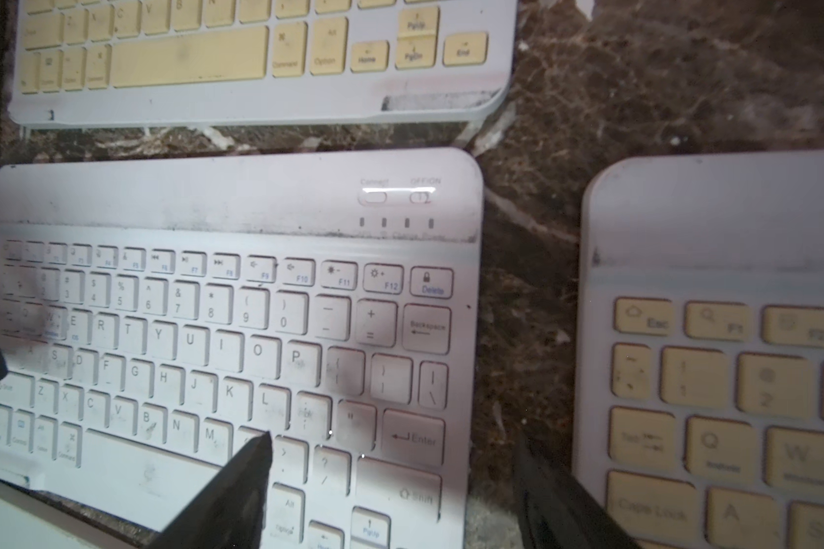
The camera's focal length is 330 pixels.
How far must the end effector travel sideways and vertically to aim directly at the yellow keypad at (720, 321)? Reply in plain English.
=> Pointing the fingers straight at the yellow keypad at (720, 321) calls for a shift of 8.9 centimetres to the right and 3.5 centimetres up.
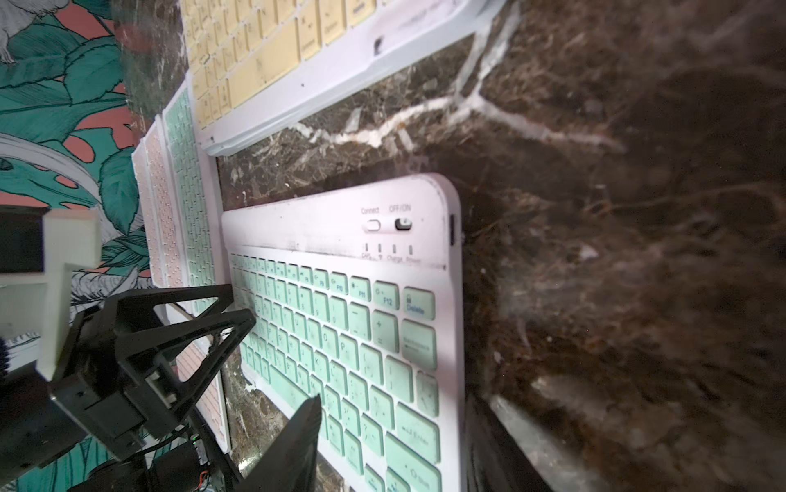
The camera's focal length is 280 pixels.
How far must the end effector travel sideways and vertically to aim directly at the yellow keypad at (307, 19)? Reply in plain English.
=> Pointing the fingers straight at the yellow keypad at (307, 19) calls for a shift of 3.6 centimetres to the left and 11.9 centimetres up.
